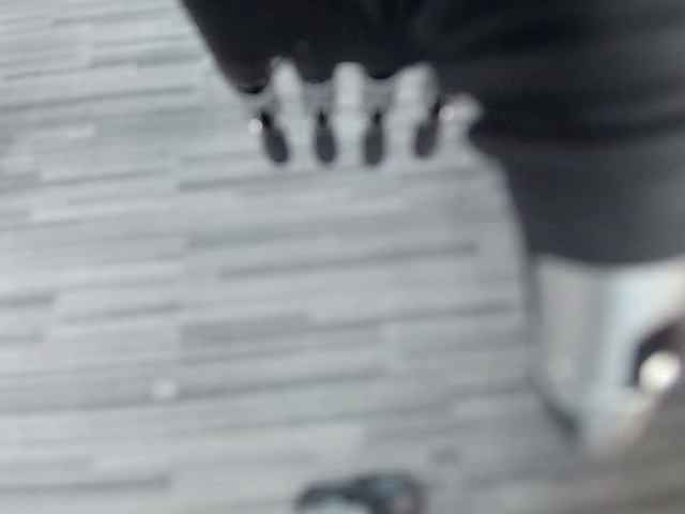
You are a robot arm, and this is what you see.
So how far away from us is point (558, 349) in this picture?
18.1 centimetres
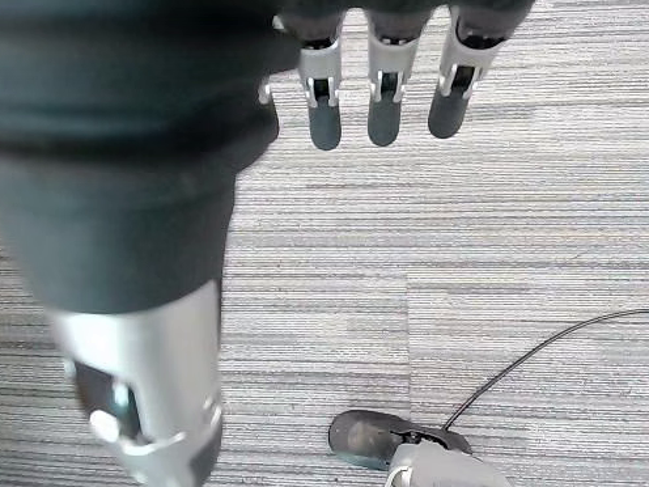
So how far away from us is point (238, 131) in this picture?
6.3 centimetres
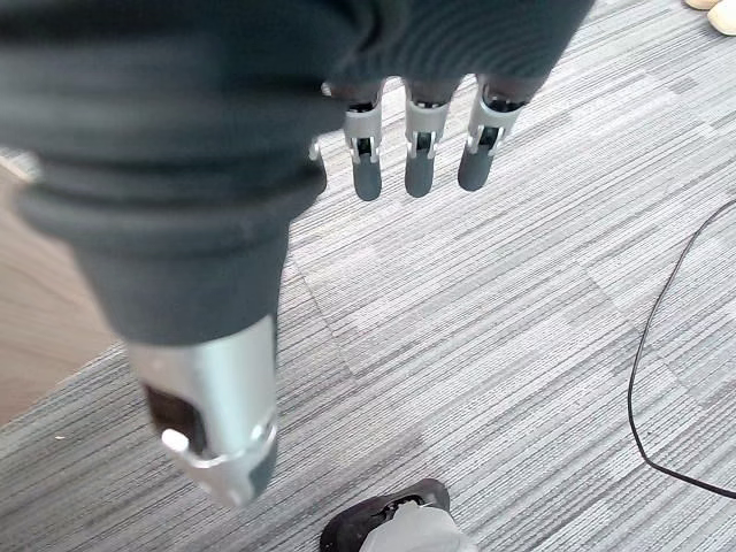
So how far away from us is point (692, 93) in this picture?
71.6 centimetres
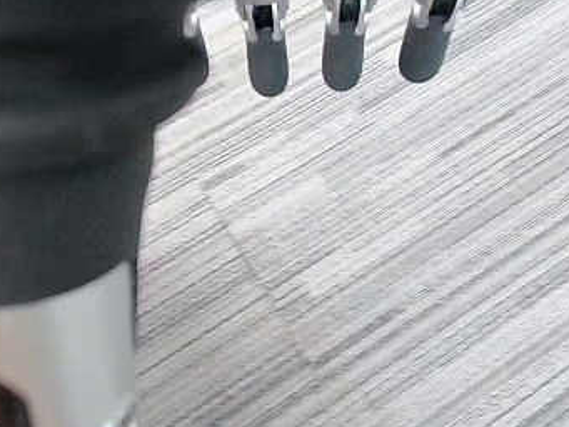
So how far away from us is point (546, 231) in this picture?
60.8 centimetres
